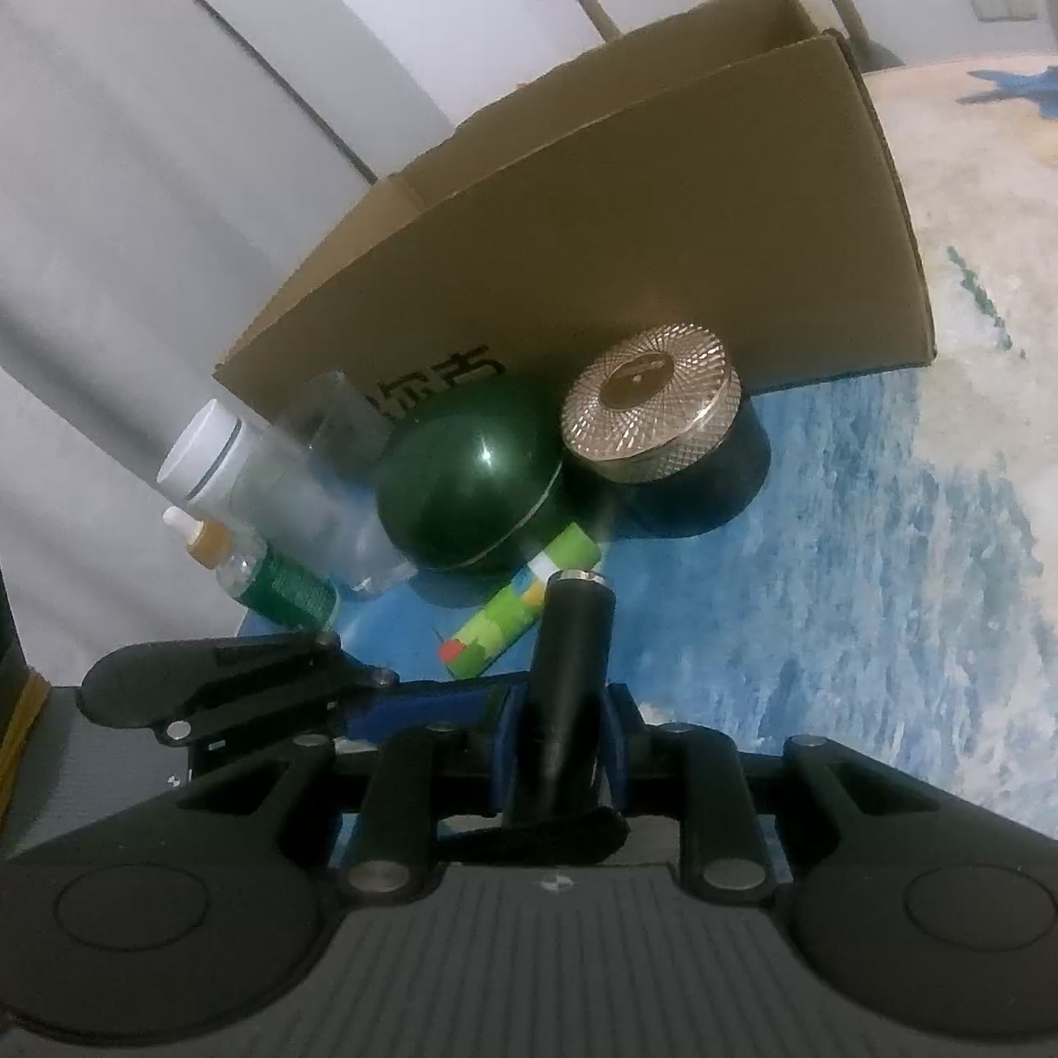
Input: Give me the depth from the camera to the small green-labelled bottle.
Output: Roughly 0.255 meters from the viewpoint.
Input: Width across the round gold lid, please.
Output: 0.054 meters wide.
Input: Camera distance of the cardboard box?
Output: 0.137 meters.
